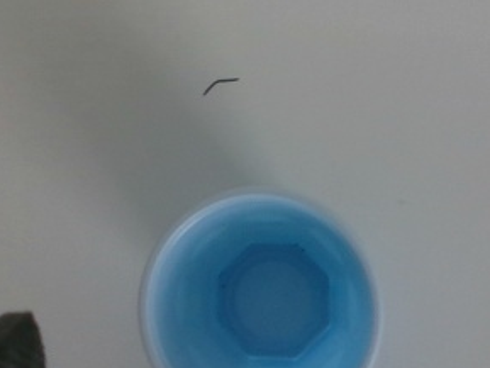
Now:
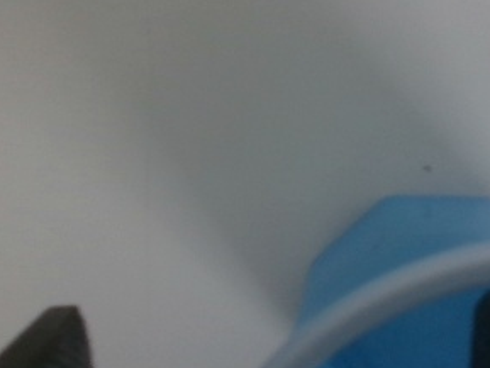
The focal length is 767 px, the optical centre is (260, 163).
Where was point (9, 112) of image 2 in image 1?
[54, 219]
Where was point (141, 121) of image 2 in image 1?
[119, 223]
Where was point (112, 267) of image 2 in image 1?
[99, 297]
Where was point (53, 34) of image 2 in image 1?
[79, 182]
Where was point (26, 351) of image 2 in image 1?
on the gripper
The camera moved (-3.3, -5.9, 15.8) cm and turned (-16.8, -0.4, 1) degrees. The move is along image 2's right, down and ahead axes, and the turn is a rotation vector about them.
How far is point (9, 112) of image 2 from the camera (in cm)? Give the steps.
In image 1: (54, 219)
Lens distortion: small
Without the rotation = (54, 219) rotated by (16.8, 0.4, -1) degrees = (54, -5)
Shift in y = -5 - 112 = -117 px
Pixels from centre = -5 - 163 = -168 px
Depth = (focal length · move down - pixels from centre · move ahead) / shift = (767 · (-5.9) - (-168) · 15.8) / (-117) = (-4525.3 - (-2654.4)) / (-117) = -1870.9 / (-117) = 16.0 cm
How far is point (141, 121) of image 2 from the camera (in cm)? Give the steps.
In image 1: (119, 223)
Lens distortion: small
Without the rotation = (119, 223) rotated by (16.8, 0.4, -1) degrees = (121, -2)
Shift in y = -2 - 121 = -123 px
Pixels from centre = -2 - 163 = -165 px
Depth = (focal length · move down - pixels from centre · move ahead) / shift = (767 · (-5.9) - (-165) · 15.8) / (-123) = (-4525.3 - (-2607)) / (-123) = -1918.3 / (-123) = 15.6 cm
